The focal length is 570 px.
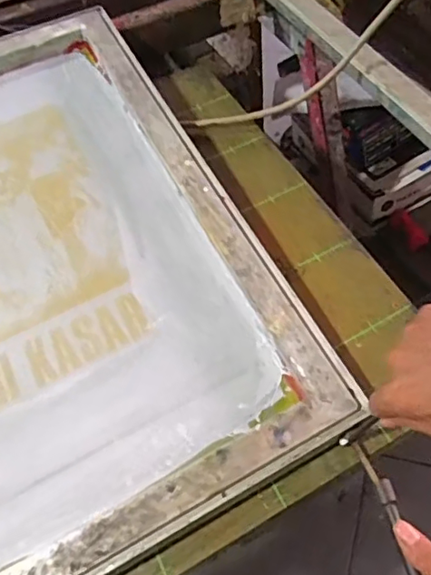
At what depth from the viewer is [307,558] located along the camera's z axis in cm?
130.6

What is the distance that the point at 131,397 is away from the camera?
54.8 cm

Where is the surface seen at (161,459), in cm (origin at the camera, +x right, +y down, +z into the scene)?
(-4.3, 14.5, 50.9)

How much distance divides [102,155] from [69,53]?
0.222 meters

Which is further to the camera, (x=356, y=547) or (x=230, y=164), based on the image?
(x=356, y=547)

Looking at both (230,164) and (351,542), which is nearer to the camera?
(230,164)

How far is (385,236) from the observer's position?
1512 mm

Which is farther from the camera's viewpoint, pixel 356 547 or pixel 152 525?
pixel 356 547

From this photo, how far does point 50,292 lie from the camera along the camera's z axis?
0.628m

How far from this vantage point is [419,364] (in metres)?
0.355

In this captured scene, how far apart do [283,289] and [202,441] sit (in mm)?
156

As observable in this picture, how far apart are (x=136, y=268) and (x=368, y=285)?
244 millimetres

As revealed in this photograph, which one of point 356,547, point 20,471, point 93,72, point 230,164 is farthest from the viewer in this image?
point 356,547

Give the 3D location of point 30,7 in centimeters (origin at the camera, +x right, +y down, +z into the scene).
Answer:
(-30.2, -46.8, 98.6)

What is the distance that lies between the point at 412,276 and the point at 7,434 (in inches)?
46.92

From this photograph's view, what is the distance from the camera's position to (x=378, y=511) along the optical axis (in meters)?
1.286

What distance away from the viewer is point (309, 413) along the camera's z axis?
48.2cm

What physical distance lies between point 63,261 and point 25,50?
37.6 centimetres

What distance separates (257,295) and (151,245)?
5.86 inches

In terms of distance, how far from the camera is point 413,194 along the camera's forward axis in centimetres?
145.6

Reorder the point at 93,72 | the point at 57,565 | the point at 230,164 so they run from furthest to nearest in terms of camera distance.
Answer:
the point at 93,72, the point at 230,164, the point at 57,565

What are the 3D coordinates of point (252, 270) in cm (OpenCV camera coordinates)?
(3.9, -1.8, 56.6)

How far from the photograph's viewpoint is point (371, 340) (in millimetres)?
541
